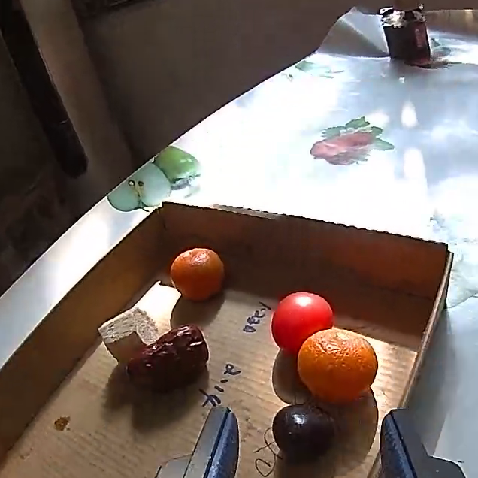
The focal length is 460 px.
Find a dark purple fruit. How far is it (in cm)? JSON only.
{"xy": [302, 431], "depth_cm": 18.4}
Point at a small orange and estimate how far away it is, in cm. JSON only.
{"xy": [198, 271], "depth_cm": 26.5}
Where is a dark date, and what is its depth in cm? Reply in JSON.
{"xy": [164, 366], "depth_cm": 21.9}
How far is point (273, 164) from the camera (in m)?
0.39
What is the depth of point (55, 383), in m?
0.25
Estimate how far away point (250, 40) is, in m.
1.33
